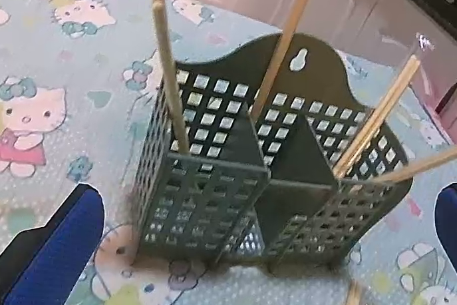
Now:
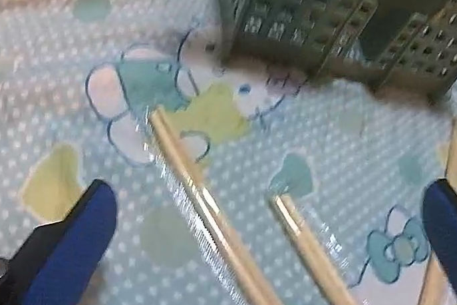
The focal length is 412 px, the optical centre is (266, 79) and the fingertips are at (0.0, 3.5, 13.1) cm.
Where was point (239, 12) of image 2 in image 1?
[137, 230]
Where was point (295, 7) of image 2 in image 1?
[184, 224]
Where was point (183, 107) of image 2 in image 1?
out of view
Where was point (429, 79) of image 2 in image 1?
[323, 254]
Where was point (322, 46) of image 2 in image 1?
[214, 246]
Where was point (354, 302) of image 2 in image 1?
out of view
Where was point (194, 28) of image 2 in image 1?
[107, 233]
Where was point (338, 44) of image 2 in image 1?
[228, 243]
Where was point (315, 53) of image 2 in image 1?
[209, 251]
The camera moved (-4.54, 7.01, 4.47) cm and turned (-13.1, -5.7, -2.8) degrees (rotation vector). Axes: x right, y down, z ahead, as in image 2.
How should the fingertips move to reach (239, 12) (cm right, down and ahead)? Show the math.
In image 1: (137, 230)
Lens distortion: too large to triangulate
Estimated depth ≈ 21.7 cm
Right of the camera = (x − centre x) × depth ÷ focal length = (239 − 266) × 21.7 ÷ 412 = -1.4 cm
Down from the camera = (y − centre y) × depth ÷ focal length = (12 − 79) × 21.7 ÷ 412 = -3.5 cm
Offset = (right, down, depth) − fingertips = (-1.4, -3.5, 21.7) − (0.0, 3.5, 13.1) = (-1.4, -7.0, 8.6) cm
If I closed now, would that point be between the fingertips? no
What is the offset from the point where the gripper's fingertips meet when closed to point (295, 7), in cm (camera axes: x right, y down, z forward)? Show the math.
In image 1: (184, 224)
Lens distortion: too large to triangulate
Estimated depth ≈ 21.8 cm
Right of the camera = (x − centre x) × depth ÷ focal length = (295 − 266) × 21.8 ÷ 412 = 1.5 cm
Down from the camera = (y − centre y) × depth ÷ focal length = (7 − 79) × 21.8 ÷ 412 = -3.8 cm
Offset = (right, down, depth) − fingertips = (1.5, -3.8, 21.8) − (0.0, 3.5, 13.1) = (1.5, -7.3, 8.7) cm
If I closed now, would that point be between the fingertips? no
